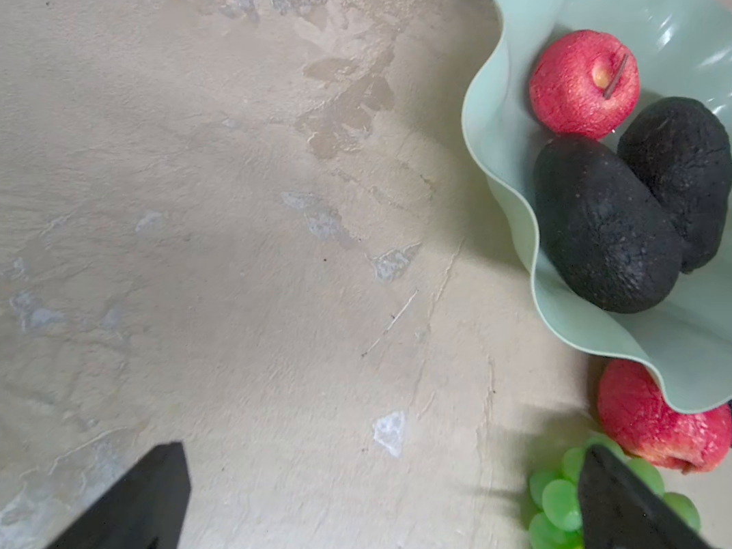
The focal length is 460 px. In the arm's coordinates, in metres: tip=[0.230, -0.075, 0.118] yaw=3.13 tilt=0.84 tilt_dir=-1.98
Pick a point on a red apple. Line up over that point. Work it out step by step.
Red apple: at (575, 72)
Going straight down, the gripper lands at: (274, 421)
Offset right in the picture ≈ 0.135 m
Offset up in the picture ≈ 0.155 m
Picture right, in the arm's axes = (cos(yaw), sin(yaw)) = (cos(3.13), sin(3.13)) = (-1.000, 0.012)
Picture up, in the arm's axes = (-sin(yaw), cos(yaw)) = (-0.012, -1.000)
Move = offset right × picture right + offset up × picture up = 0.135 × (-1.000, 0.012) + 0.155 × (-0.012, -1.000) = (-0.137, -0.153) m
Goal = tip + move = (0.230, -0.075) + (-0.137, -0.153) = (0.093, -0.228) m
Distance to move = √((-0.137)² + (-0.153)²) = 0.205 m
Lined up to begin with (within 0.02 m)? 0.205 ≥ 0.02, so no
